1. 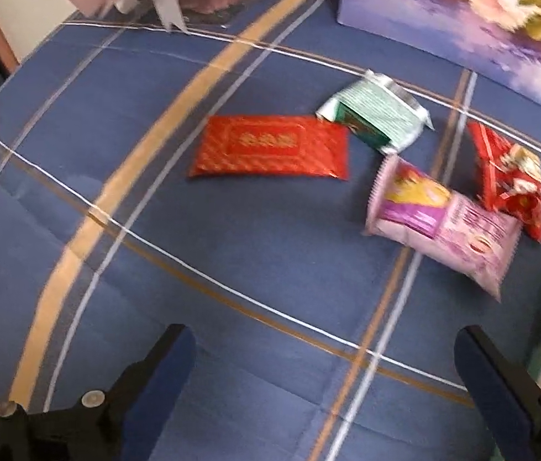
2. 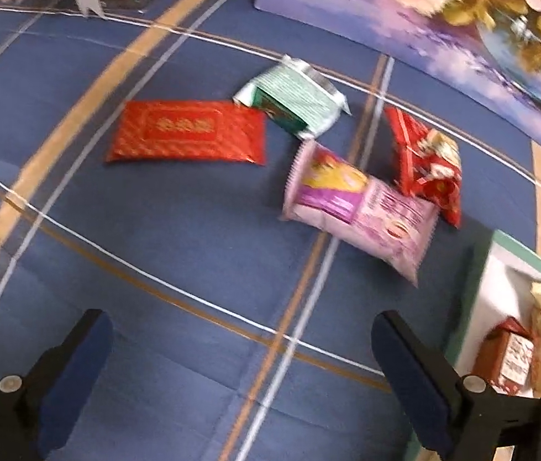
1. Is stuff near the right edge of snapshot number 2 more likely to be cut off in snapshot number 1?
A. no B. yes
B
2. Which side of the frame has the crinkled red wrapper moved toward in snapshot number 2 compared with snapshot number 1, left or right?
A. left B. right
A
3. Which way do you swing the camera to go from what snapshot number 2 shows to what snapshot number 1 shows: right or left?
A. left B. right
A
